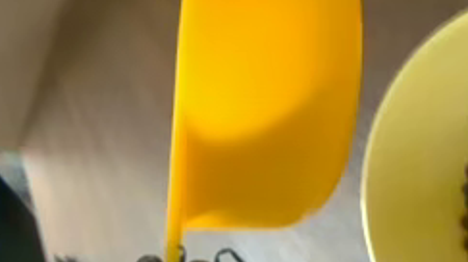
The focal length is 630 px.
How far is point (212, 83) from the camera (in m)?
0.095
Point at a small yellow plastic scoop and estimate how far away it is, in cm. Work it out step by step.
Position in the image: (270, 24)
Edge pixels: (175, 80), (356, 92)
Size in the image = √((356 - 175)² + (92 - 80)²) = 181 px
Physical size ≈ 2.9 cm
Depth = focal length × physical size / size in the image = 630 × 2.9 / 181 = 10.1 cm
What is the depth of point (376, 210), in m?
0.231
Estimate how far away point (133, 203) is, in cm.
59.8
